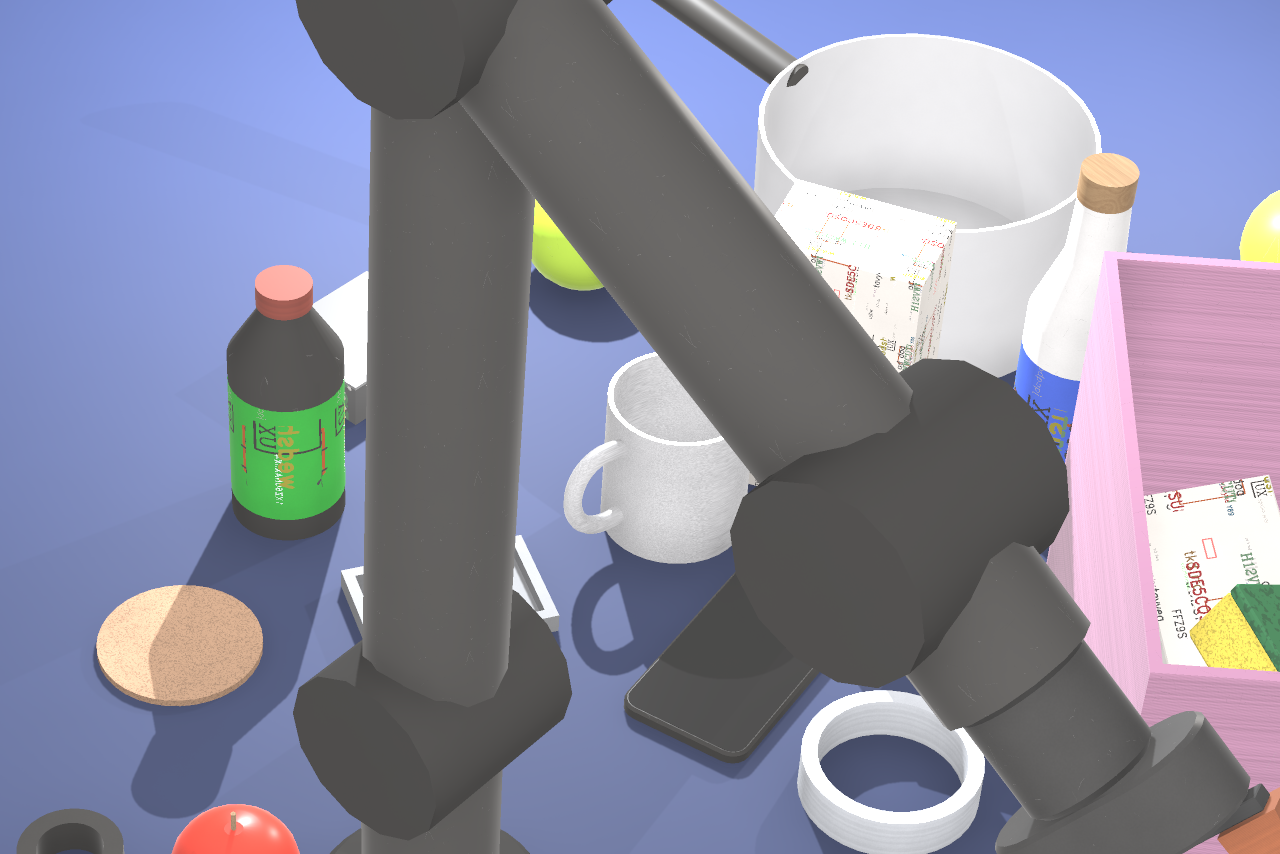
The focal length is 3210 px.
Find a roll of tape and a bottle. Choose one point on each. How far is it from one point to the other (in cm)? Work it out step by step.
Roll of tape: at (877, 823), depth ≈ 157.4 cm
Bottle: at (286, 412), depth ≈ 168.0 cm
Gap in the image plane ≈ 36.3 cm
Depth gap = 168.0 − 157.4 = 10.6 cm
Total distance = √(gap in the image plane² + depth gap²) = √(36.3² + 10.6²) = 37.8 cm
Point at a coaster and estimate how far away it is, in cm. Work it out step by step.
Pixel: (179, 645)
Opposite edges: (96, 645), (262, 645)
Span in the image = 262 − 96 = 166 px
True span ≈ 8.6 cm
Depth = focal length × true span ÷ span in the image = 3210 × 8.6 ÷ 166 = 166.3 cm
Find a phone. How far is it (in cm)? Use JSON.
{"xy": [720, 680], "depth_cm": 166.4}
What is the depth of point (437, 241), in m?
1.216
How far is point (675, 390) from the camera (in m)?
1.762
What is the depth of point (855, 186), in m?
2.003
